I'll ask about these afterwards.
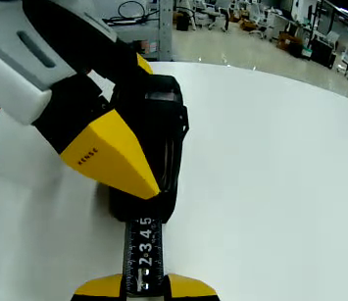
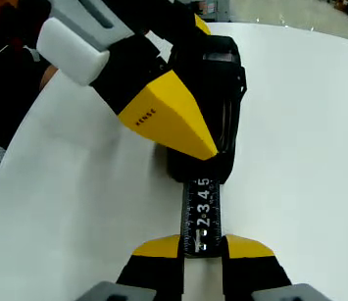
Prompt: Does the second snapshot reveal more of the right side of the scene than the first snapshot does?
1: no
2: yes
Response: 1

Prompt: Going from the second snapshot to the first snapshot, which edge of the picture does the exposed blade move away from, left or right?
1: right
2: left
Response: 1

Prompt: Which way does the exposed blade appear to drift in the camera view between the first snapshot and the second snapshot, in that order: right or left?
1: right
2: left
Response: 1

